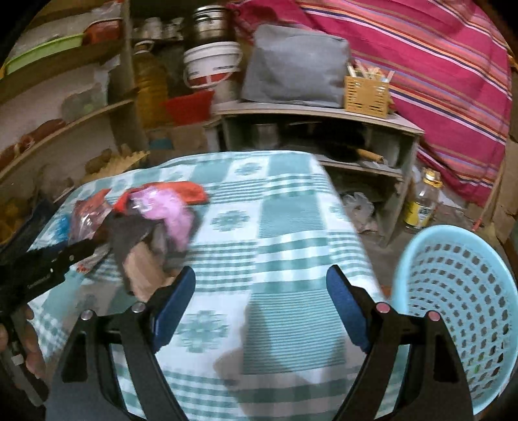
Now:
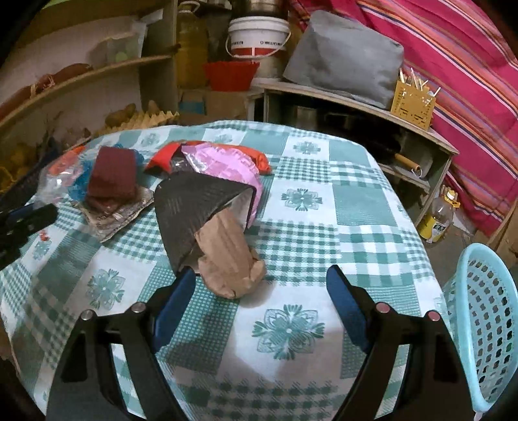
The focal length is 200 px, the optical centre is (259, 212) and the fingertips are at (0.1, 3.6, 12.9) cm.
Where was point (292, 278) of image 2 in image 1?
[208, 289]
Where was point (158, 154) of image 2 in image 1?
[119, 201]
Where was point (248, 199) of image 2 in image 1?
[162, 231]
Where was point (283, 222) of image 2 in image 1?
[208, 243]
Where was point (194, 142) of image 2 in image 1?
[148, 185]
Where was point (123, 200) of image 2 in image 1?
[97, 242]
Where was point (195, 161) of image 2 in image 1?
[142, 203]
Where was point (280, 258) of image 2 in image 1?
[201, 274]
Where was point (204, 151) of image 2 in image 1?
[148, 194]
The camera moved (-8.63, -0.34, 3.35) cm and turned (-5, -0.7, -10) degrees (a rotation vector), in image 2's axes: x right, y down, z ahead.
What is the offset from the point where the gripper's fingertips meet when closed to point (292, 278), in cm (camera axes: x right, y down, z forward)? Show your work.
Match in image 1: (208, 289)
Lens distortion: too large to triangulate
Depth ≈ 15.5 cm
Right of the camera ≈ 2.6 cm
Down from the camera ≈ 5.4 cm
Offset = (right, down, depth) - fingertips = (2.6, 5.4, 15.5) - (0.1, 3.6, 12.9) = (2.5, 1.8, 2.6) cm
Between the fingers? no
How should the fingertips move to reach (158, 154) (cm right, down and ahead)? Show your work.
Match in image 1: (119, 201)
Lens distortion: too large to triangulate
Depth ≈ 22.5 cm
Right of the camera ≈ -13.0 cm
Down from the camera ≈ -7.4 cm
Offset = (right, down, depth) - fingertips = (-13.0, -7.4, 22.5) - (0.1, 3.6, 12.9) = (-13.1, -11.0, 9.6) cm
Between the fingers? no
